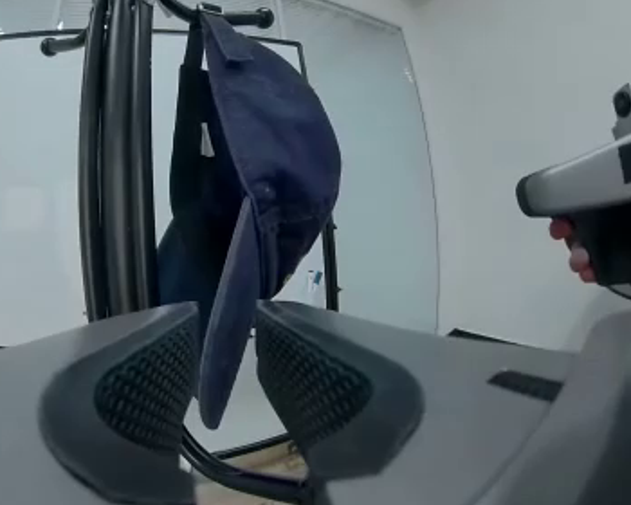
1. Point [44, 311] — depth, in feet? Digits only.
1.5
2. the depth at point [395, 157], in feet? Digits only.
5.3
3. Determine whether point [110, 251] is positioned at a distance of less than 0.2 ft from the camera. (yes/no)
No
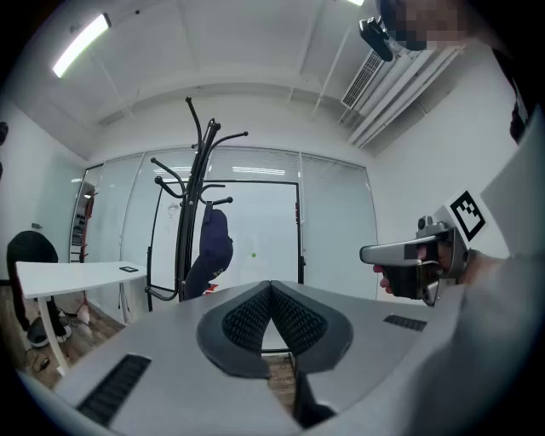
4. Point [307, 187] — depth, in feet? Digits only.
4.7
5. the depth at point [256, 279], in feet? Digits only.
2.6
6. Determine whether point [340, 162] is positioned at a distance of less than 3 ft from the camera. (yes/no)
No
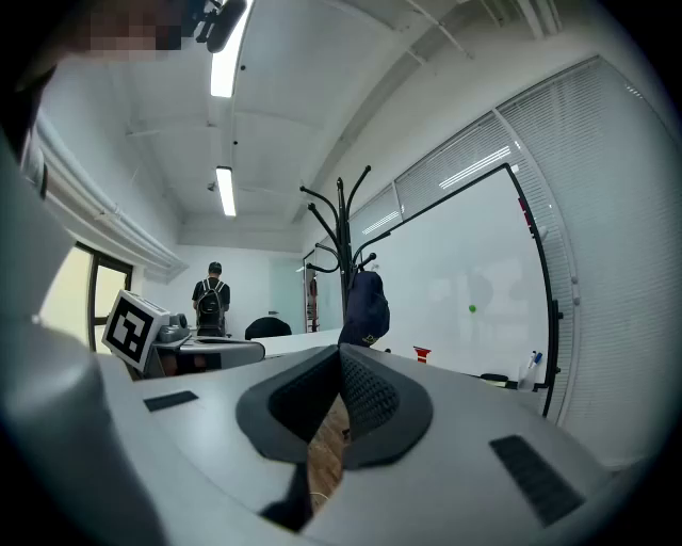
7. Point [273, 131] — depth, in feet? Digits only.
5.7
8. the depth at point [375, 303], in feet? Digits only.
1.4
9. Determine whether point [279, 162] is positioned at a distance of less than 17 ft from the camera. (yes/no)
Yes
